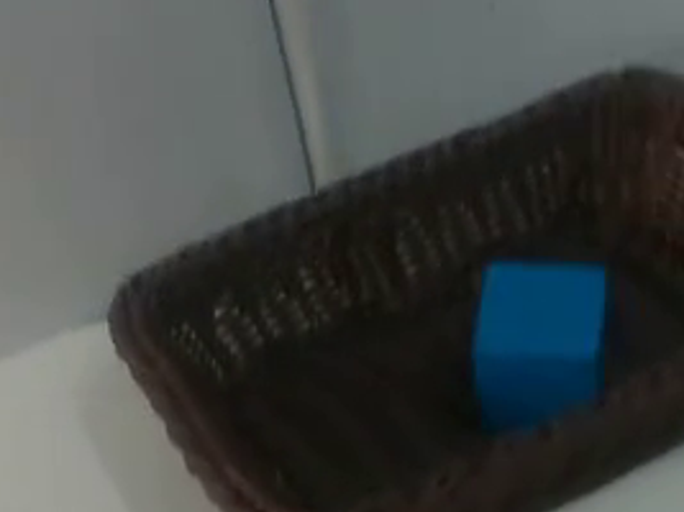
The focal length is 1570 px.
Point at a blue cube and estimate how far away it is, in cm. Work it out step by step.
Position in the image: (539, 323)
Edges: (475, 346), (600, 346)
Apparent span = 600 - 475 = 125 px
Physical span: about 4.9 cm
Distance from the camera = focal length * physical span / apparent span = 1570 * 4.9 / 125 = 61.5 cm
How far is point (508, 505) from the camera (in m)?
0.611
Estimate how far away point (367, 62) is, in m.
0.755
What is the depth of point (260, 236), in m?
0.676
